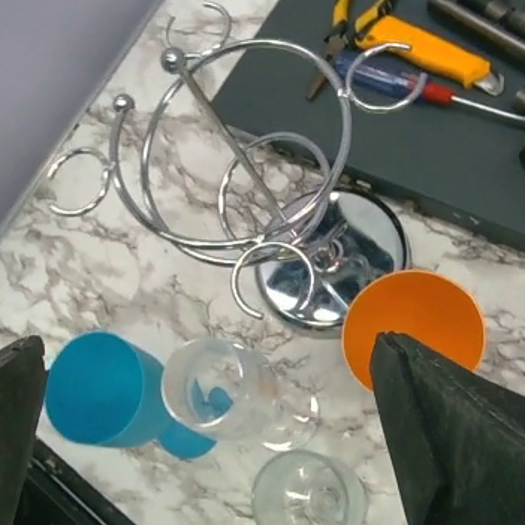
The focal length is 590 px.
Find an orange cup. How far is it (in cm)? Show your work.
Position in the image: (418, 304)
Opposite edges: (342, 338), (480, 312)
Apparent span = √((480 - 342)² + (338 - 312)²) = 140 px
Physical span ≈ 8.3 cm
Distance = focal length × physical span / apparent span = 590 × 8.3 / 140 = 35.0 cm
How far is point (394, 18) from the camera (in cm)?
55.6
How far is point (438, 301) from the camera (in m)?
0.376
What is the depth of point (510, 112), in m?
0.491
